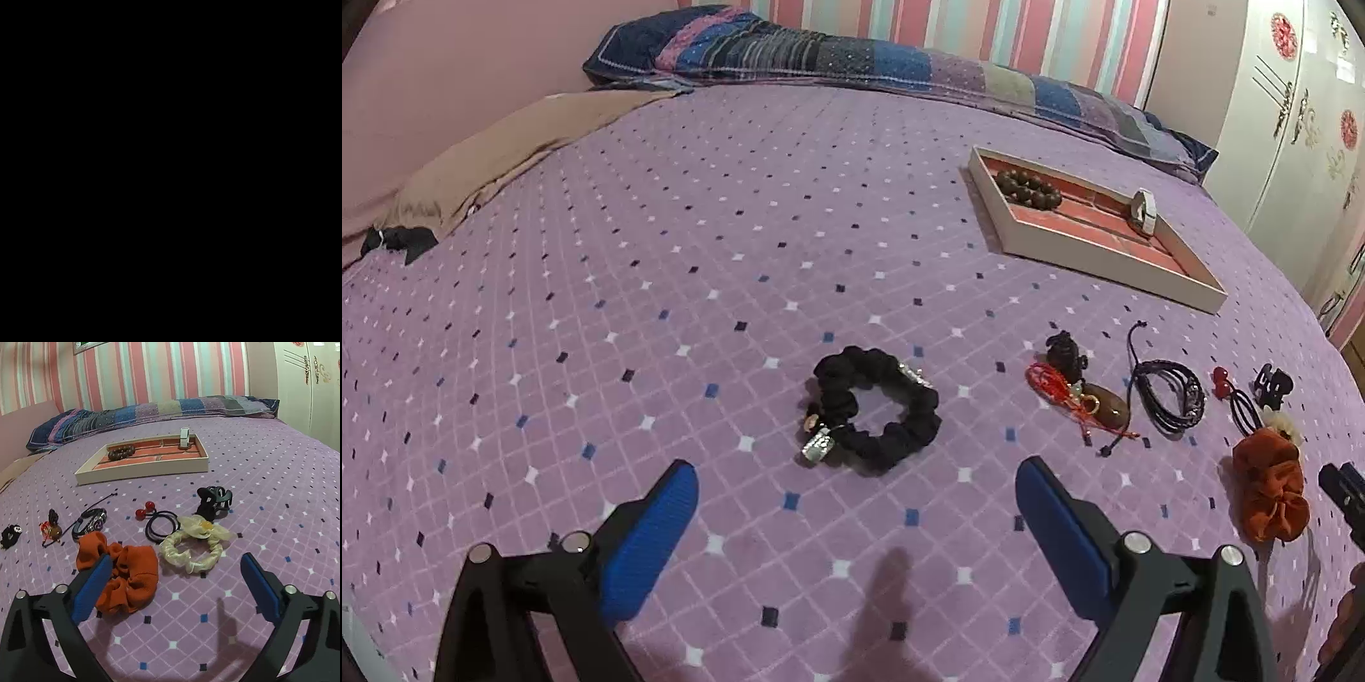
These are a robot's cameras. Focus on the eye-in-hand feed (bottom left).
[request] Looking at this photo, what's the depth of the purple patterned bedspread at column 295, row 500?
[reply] 23.5 cm
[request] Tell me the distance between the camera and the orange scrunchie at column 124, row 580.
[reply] 13.8 cm
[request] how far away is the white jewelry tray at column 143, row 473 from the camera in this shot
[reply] 36.5 cm
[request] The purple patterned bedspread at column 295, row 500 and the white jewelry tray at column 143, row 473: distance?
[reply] 32.2 cm
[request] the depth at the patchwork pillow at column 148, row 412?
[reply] 101.6 cm
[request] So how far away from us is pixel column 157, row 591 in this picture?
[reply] 15.6 cm
